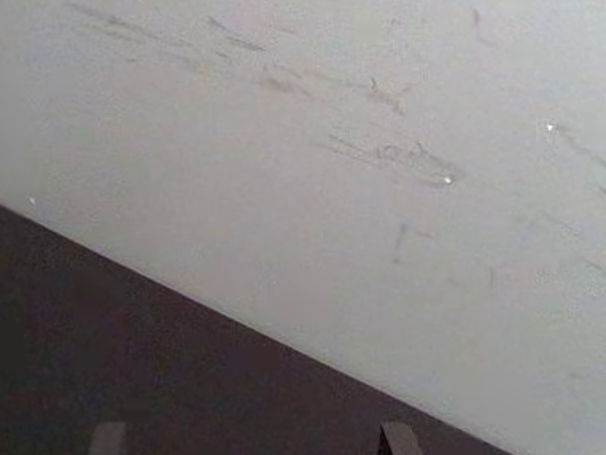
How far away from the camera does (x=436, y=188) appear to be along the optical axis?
0.40 metres

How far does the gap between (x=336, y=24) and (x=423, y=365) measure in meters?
0.23

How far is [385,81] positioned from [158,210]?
0.18 m

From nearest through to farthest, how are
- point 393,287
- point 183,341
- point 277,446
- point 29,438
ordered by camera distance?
point 29,438 → point 277,446 → point 183,341 → point 393,287

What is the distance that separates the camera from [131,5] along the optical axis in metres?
0.40

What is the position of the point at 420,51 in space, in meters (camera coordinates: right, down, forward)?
(0.067, -0.102, 0.379)

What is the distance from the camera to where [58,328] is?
364 millimetres

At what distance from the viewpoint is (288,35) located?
38.7cm

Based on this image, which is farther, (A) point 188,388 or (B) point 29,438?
(A) point 188,388

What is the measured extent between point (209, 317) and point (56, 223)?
0.462ft

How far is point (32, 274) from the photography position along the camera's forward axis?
396mm

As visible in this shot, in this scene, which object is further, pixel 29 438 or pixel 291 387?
pixel 291 387

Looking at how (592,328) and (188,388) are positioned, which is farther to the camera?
(592,328)

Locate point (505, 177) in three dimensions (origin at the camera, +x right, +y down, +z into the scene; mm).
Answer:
(120, -30, 395)

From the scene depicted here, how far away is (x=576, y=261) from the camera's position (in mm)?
405

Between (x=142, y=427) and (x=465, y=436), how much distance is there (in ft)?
0.72

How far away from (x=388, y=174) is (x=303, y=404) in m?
0.15

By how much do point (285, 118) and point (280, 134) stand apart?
0.01m

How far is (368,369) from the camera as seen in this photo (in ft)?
1.49

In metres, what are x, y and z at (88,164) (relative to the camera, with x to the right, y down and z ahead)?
(-0.155, -0.046, 0.438)

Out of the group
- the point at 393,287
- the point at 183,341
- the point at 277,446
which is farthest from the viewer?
the point at 393,287

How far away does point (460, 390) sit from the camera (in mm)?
446

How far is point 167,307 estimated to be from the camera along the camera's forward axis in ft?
1.39
